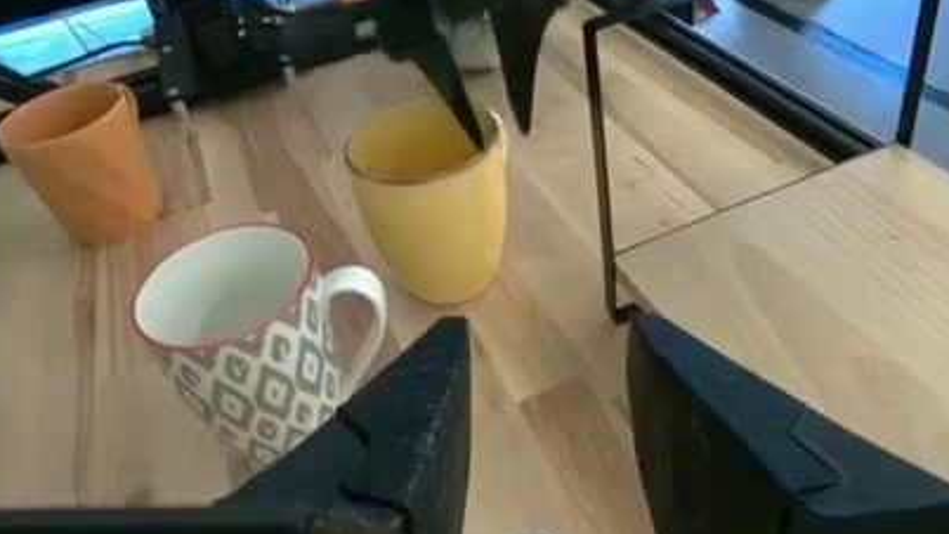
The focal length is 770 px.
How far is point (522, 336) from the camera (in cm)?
43.9
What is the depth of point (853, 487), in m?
0.06
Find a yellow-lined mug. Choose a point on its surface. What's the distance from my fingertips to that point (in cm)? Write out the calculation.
Where the fingertips would meet: at (553, 346), depth ≈ 10.9 cm
Yellow-lined mug: at (430, 183), depth ≈ 39.7 cm
Ahead = object depth - fingertip depth = 39.7 - 10.9 = 28.8 cm
Right of the fingertips ≈ -3.6 cm
Down from the fingertips ≈ -3.6 cm
Distance = sqrt(ahead^2 + right^2 + down^2) = sqrt(28.8^2 + (-3.6)^2 + (-3.6)^2) = 29.2 cm
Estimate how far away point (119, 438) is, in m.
0.42
